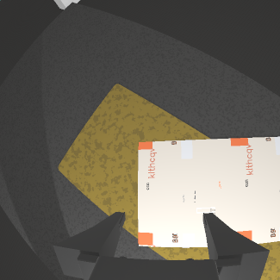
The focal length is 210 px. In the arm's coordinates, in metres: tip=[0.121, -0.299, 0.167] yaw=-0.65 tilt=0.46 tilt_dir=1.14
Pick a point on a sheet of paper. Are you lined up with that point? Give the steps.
Sheet of paper: pixel (211, 185)
Where the gripper would land: (184, 203)
Error right in the picture ≈ 0.052 m
Error up in the picture ≈ 0.034 m
Picture right, in the arm's axes = (cos(yaw), sin(yaw)) = (cos(-0.65), sin(-0.65)) = (0.796, -0.605)
Picture up, in the arm's axes = (-sin(yaw), cos(yaw)) = (0.605, 0.796)
Move = error right · picture right + error up · picture up = 0.052 · (0.796, -0.605) + 0.034 · (0.605, 0.796) = (0.062, -0.004) m
New position = tip + move = (0.121, -0.299) + (0.062, -0.004) = (0.183, -0.303) m
Distance to move = √(0.062² + (-0.004)²) = 0.062 m
Lined up (within 0.02 m)? 0.062 ≥ 0.02, so no
